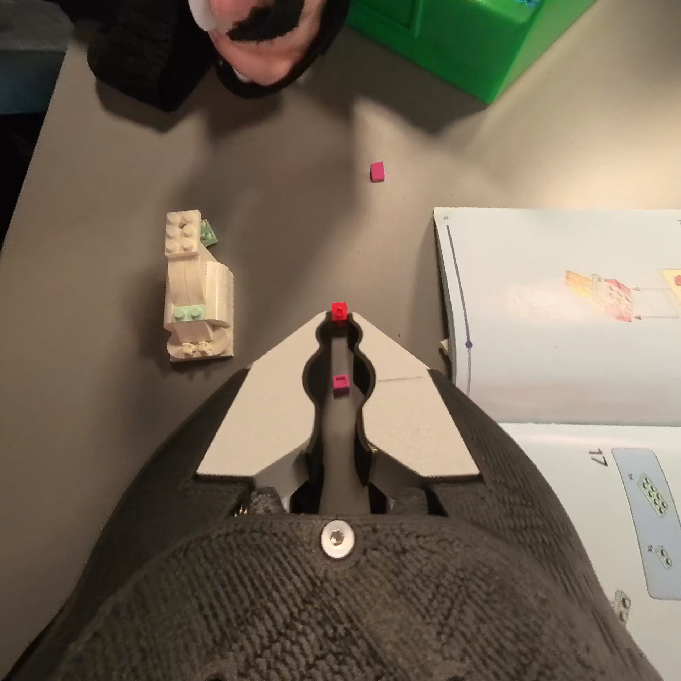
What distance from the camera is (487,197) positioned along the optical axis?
0.175m

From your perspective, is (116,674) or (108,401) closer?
(116,674)

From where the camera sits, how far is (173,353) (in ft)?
0.477

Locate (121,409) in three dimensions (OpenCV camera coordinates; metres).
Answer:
(-0.112, 0.035, 0.146)

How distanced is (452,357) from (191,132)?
8.75 inches

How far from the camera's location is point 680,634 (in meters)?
0.112

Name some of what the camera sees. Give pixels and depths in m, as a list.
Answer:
- magenta brick (341, 383): 0.146 m
- cream sub-assembly (197, 291): 0.141 m
- open instruction booklet (560, 316): 0.140 m
- small red brick (338, 310): 0.148 m
- green bin (464, 40): 0.161 m
- grey tabletop (287, 206): 0.177 m

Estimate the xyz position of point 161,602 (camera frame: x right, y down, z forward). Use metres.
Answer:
(-0.027, 0.039, 0.043)

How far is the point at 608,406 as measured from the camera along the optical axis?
0.136 metres

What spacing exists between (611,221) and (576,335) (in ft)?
0.276

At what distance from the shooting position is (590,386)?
0.135m

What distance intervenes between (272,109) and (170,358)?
0.594ft

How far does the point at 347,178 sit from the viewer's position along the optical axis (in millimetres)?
181

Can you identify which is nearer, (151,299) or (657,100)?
(151,299)

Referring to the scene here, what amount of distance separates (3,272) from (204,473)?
0.209 meters

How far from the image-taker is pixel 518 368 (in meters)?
0.135

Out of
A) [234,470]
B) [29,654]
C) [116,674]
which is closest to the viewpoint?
[116,674]

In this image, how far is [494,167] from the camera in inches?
7.13
